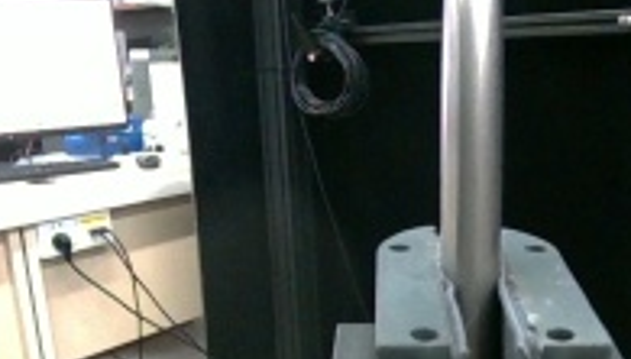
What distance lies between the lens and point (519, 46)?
1266 millimetres

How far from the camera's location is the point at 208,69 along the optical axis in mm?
1543

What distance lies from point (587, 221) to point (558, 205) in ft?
0.204

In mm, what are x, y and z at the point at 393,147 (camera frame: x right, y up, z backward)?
(167, 66, -1469)

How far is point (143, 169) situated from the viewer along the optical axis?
188.5cm

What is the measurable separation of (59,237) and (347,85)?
2.432 feet

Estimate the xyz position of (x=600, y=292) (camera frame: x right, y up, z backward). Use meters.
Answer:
(0.526, -0.208, -1.225)

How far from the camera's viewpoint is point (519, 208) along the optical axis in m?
1.311

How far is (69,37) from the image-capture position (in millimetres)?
1964

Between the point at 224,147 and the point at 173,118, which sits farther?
the point at 173,118

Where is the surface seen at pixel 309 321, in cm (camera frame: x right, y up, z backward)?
(-1.1, -34.1, -166.2)

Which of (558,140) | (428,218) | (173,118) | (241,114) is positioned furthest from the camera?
(173,118)

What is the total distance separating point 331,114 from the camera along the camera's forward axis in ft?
5.004

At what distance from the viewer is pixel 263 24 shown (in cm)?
153.7

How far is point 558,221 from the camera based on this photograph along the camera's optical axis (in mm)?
1262

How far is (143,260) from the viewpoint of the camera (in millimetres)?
1816

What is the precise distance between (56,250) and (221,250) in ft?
1.194

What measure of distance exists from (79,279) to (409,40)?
95.2 cm

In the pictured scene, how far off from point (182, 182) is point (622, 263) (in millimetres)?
1101

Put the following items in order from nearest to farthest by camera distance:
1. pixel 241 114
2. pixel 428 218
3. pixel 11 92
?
pixel 428 218 < pixel 241 114 < pixel 11 92

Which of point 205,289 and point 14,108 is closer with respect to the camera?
point 205,289

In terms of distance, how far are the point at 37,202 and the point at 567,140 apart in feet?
3.702

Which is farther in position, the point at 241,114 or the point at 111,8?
the point at 111,8
